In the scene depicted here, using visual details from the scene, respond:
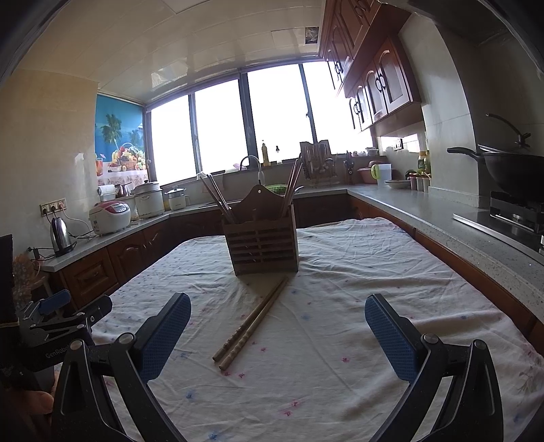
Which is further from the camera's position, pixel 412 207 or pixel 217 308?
pixel 412 207

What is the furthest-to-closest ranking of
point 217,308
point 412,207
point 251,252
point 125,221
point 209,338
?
point 125,221 → point 412,207 → point 251,252 → point 217,308 → point 209,338

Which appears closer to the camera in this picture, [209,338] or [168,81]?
[209,338]

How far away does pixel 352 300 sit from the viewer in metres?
0.287

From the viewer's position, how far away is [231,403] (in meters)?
0.146

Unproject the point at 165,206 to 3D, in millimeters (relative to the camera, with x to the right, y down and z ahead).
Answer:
(-1038, -244, 1763)

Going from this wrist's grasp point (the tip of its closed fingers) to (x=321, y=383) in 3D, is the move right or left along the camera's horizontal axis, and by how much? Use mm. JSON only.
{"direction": "right", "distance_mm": 43}

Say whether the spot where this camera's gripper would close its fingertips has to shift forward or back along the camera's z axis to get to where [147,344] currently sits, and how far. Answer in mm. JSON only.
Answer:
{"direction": "back", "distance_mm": 68}

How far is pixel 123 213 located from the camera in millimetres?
1088

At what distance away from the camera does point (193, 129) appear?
196.2 cm

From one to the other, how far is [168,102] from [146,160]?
0.750 metres

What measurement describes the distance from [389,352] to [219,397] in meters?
0.173

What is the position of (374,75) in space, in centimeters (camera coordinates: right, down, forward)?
(60.5, -96.9, 90.9)

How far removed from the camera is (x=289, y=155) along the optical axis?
195.3 cm

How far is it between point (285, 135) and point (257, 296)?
189.5 cm

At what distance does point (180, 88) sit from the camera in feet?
5.924

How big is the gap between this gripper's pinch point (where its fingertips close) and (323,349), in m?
0.134

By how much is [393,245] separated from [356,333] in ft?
0.996

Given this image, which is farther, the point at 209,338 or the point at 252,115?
the point at 252,115

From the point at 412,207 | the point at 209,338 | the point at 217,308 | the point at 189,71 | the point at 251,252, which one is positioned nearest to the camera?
the point at 209,338

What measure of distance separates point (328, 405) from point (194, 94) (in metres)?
2.596

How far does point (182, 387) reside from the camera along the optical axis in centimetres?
16.3

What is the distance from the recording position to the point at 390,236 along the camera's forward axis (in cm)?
50.2

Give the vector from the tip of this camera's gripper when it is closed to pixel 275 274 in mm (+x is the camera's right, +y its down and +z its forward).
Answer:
(-3, 47, 284)

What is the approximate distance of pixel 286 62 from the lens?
164.2 centimetres

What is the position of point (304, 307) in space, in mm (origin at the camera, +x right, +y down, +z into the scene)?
(42, 111, 294)

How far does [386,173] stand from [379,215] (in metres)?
0.641
